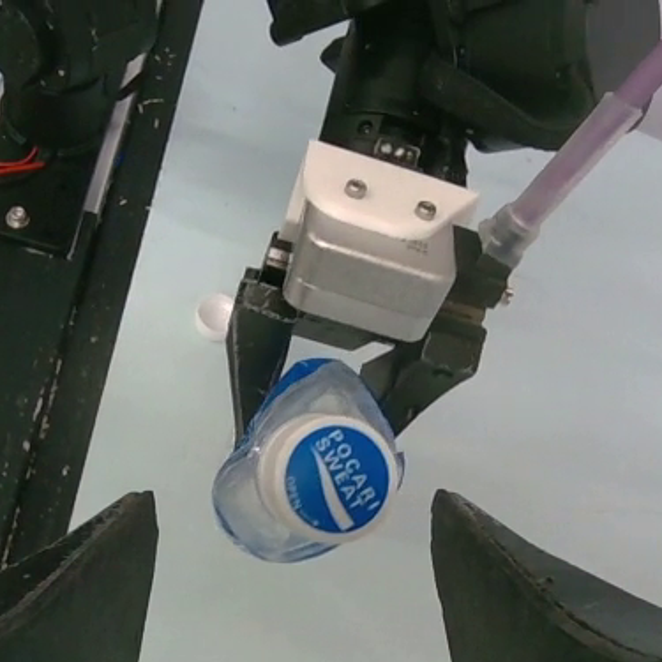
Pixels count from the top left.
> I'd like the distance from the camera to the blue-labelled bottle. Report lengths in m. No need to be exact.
0.15
